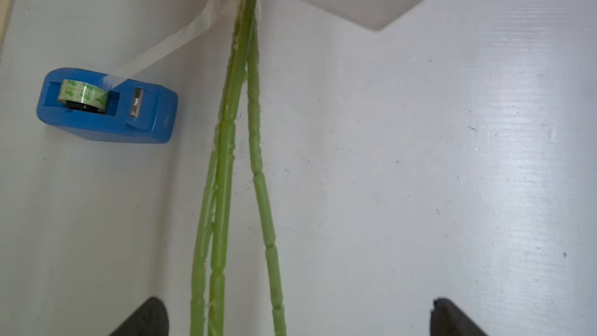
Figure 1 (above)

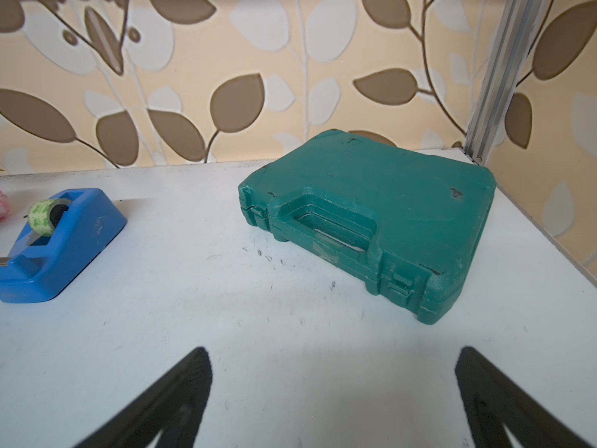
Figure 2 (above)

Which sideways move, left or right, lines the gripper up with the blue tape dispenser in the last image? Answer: Left
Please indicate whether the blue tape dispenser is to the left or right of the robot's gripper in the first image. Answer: Left
